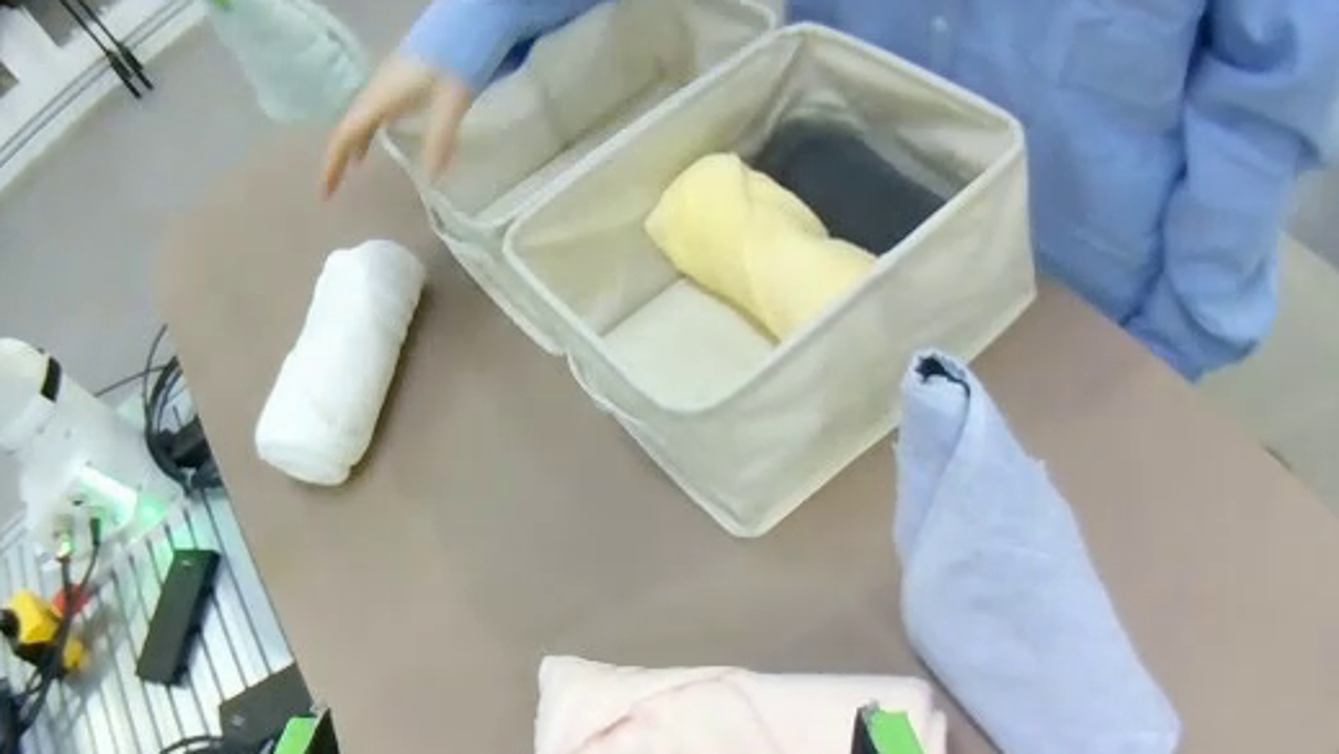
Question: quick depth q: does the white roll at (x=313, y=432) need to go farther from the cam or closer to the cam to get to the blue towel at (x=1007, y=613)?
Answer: closer

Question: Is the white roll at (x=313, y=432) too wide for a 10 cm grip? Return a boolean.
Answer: false

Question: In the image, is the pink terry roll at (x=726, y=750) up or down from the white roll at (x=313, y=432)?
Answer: down

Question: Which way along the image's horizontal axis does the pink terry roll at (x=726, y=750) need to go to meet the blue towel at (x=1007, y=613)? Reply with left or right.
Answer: right

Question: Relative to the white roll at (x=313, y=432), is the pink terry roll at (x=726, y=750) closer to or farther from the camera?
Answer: closer

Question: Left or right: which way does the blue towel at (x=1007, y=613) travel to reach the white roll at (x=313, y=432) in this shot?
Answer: left

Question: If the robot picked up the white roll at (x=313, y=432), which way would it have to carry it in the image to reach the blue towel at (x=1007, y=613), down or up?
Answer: down

